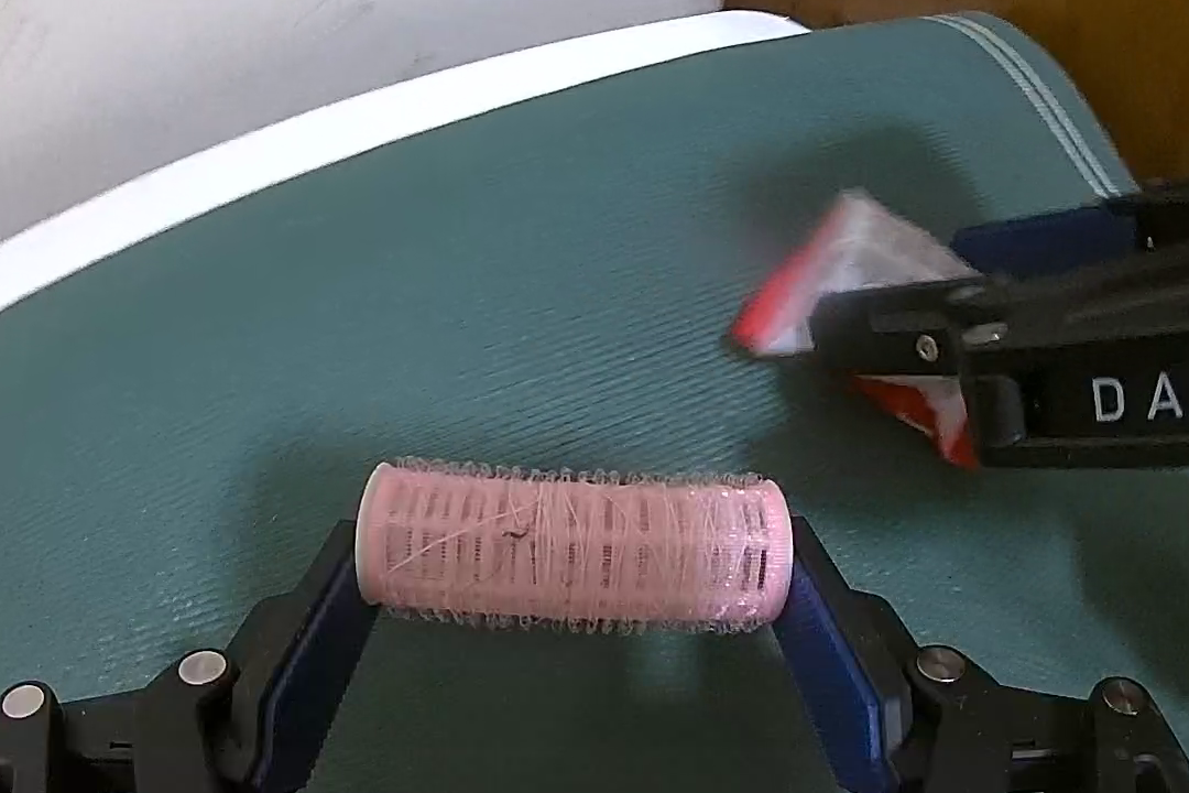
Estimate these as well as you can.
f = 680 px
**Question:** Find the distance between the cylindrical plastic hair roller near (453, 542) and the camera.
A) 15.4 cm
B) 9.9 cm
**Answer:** B) 9.9 cm

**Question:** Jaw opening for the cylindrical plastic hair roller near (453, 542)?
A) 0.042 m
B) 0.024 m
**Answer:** B) 0.024 m

